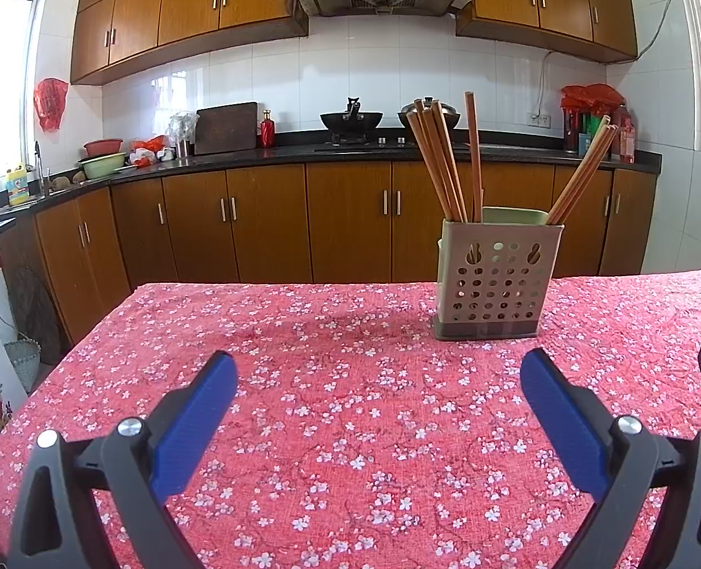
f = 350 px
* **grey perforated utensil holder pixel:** (x=496, y=279)
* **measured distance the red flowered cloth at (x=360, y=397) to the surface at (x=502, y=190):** 4.6 ft.
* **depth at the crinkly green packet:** Not in frame.
